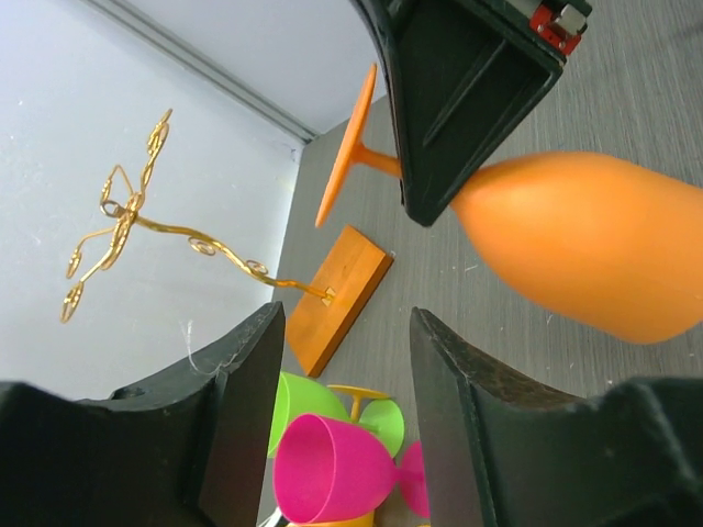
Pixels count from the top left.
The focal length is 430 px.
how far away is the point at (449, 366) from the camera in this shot 9.2 cm
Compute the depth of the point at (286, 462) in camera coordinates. 37.8 cm
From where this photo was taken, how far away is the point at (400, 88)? 16.4 cm
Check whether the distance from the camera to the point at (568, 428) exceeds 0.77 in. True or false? true
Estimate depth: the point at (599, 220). 16.5 cm
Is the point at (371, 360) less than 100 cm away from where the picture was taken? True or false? true
